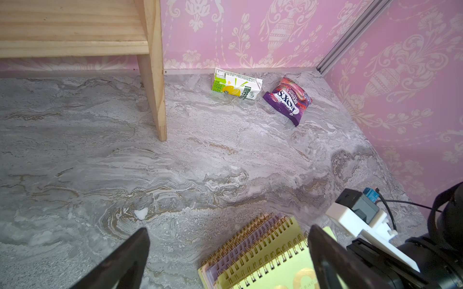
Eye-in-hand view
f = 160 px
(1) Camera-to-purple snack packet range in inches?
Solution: Looks like 19.3 in.
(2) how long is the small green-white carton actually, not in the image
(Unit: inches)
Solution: About 5.3 in, I think.
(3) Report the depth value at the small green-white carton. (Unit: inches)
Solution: It's roughly 17.4 in from the lens.
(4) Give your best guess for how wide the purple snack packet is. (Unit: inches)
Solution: Probably around 4.4 in.
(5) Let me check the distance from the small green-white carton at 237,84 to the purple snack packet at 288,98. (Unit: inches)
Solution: Around 6.5 in, point to point.
